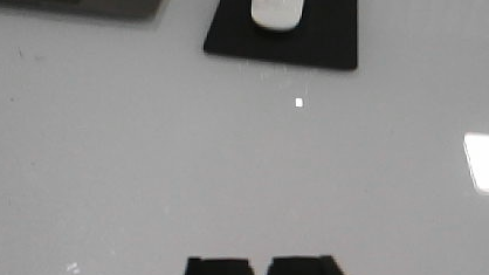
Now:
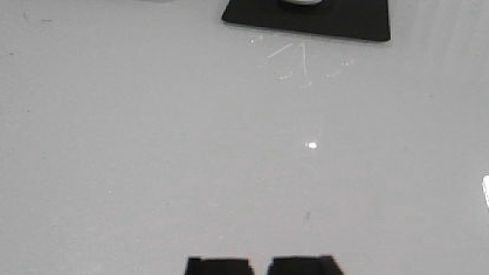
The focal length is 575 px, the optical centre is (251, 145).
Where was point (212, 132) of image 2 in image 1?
[196, 177]
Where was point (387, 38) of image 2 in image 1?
[356, 65]
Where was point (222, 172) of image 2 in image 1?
[206, 219]
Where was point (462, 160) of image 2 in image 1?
[414, 198]
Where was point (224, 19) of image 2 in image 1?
[205, 49]
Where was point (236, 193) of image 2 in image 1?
[219, 240]
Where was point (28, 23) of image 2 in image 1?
[24, 61]
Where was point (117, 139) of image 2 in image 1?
[113, 188]
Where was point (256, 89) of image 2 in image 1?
[235, 127]
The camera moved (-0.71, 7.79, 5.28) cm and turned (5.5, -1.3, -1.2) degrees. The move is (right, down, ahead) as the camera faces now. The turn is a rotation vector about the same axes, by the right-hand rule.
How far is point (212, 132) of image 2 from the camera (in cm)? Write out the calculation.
Same point in image 1: (196, 177)
Lens distortion: small
With the camera's turn undone = (196, 177) rotated by (-5.5, 1.3, 1.2) degrees = (207, 232)
Parallax in y = 232 - 132 = 100 px
Pixels from centre = 232 - 145 = 87 px
Depth = (focal length * move down - pixels from centre * move ahead) / parallax = (575 * 7.79 - 87 * 5.28) / 100 = (4479.25 - 459.36) / 100 = 4019.89 / 100 = 40.2 cm
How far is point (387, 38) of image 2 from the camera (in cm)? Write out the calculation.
Same point in image 1: (356, 65)
Lens distortion: small
With the camera's turn undone = (356, 65) rotated by (-5.5, 1.3, 1.2) degrees = (370, 123)
Parallax in y = 123 - 38 = 85 px
Pixels from centre = 123 - 145 = -22 px
Depth = (focal length * move down - pixels from centre * move ahead) / parallax = (575 * 7.79 - (-22) * 5.28) / 85 = (4479.25 - (-116.16)) / 85 = 4595.41 / 85 = 54.1 cm
